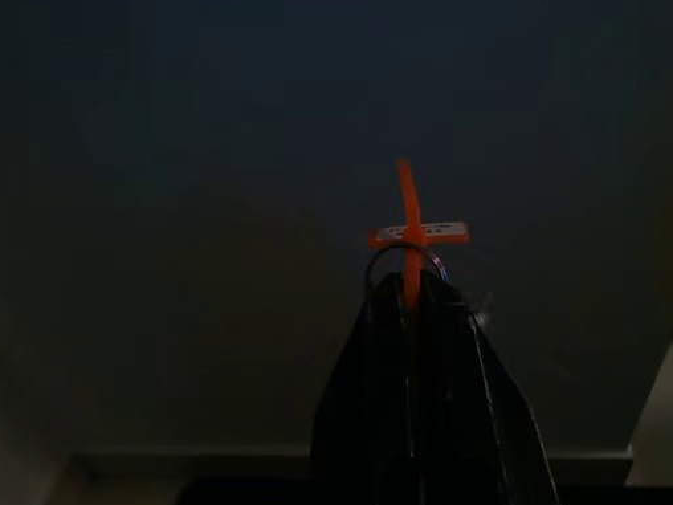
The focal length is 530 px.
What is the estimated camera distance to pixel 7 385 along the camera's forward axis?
839 millimetres

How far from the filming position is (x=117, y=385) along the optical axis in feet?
2.671

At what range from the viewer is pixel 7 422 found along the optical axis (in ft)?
2.816

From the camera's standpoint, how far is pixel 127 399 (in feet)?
2.737

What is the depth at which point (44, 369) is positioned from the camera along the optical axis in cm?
81.5

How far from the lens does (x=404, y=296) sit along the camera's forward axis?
0.097m

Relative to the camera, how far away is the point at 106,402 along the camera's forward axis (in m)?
0.846

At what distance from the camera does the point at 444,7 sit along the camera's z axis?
0.387 metres

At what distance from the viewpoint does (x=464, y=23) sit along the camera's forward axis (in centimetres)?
39.5
